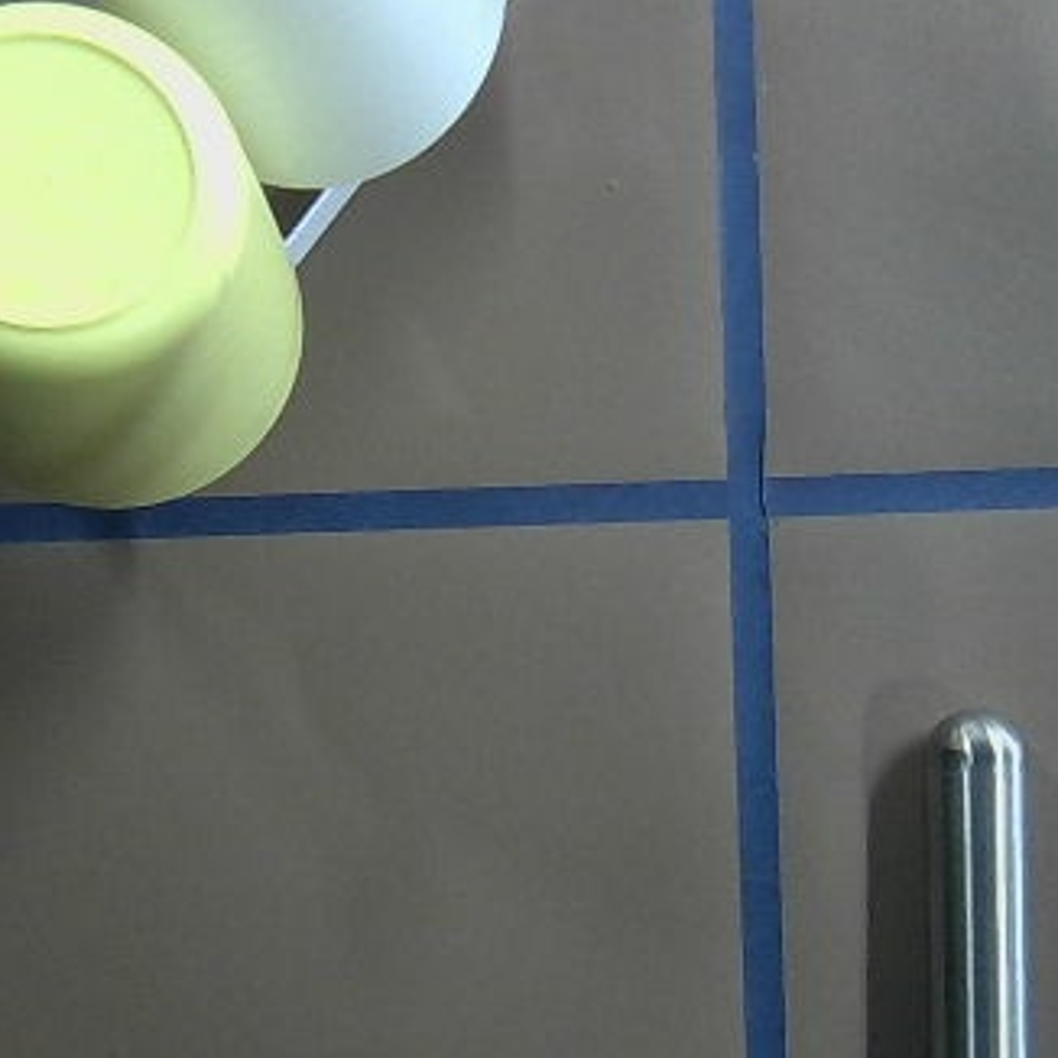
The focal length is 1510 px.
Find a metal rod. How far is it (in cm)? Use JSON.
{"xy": [978, 754], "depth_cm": 35.0}
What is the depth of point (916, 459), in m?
0.367
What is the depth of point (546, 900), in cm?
36.9
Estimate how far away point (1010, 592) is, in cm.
36.5
